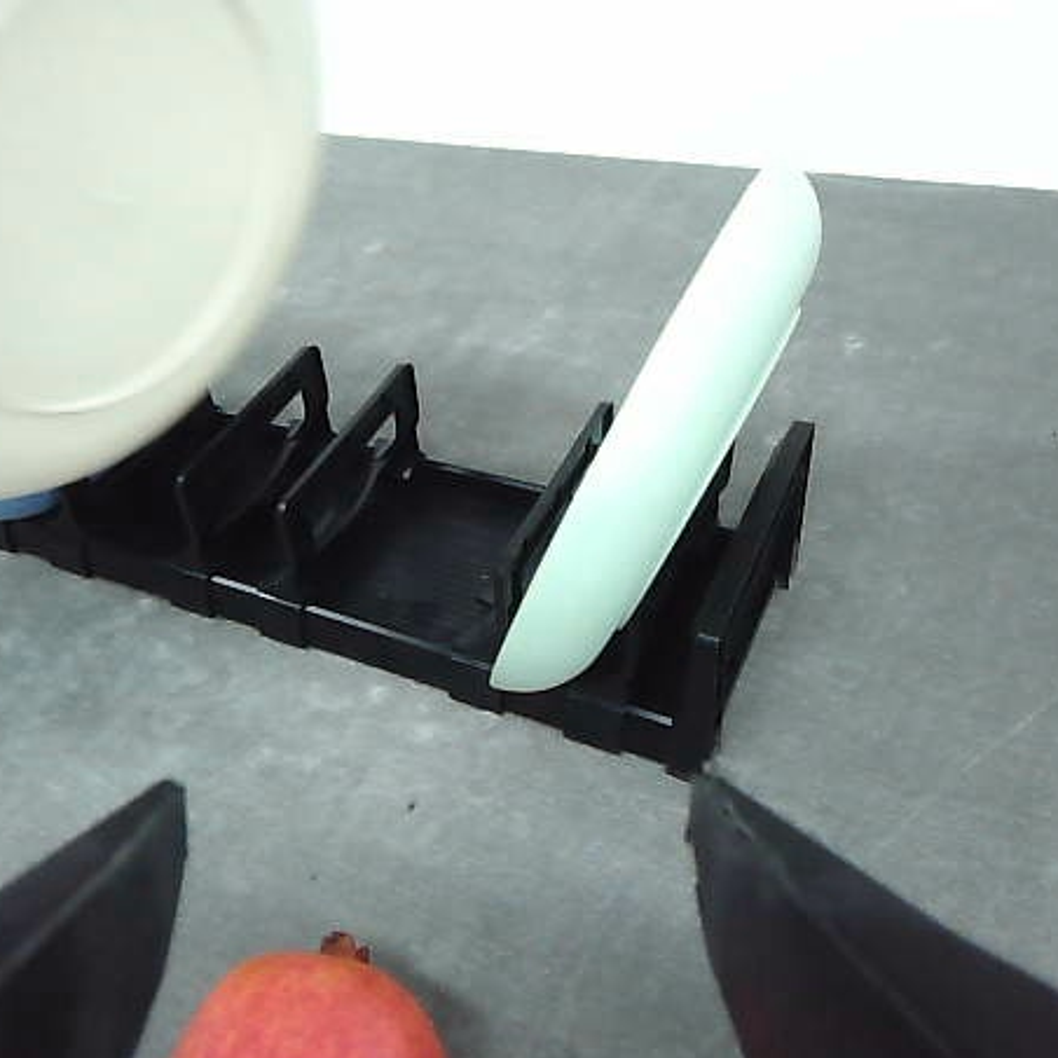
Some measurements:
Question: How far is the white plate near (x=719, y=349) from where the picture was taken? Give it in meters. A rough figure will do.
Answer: About 0.28 m

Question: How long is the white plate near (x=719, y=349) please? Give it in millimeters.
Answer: About 170 mm

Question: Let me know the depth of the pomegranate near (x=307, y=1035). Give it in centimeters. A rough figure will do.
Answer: About 26 cm

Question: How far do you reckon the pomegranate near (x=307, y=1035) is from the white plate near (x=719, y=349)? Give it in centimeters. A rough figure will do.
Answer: About 20 cm

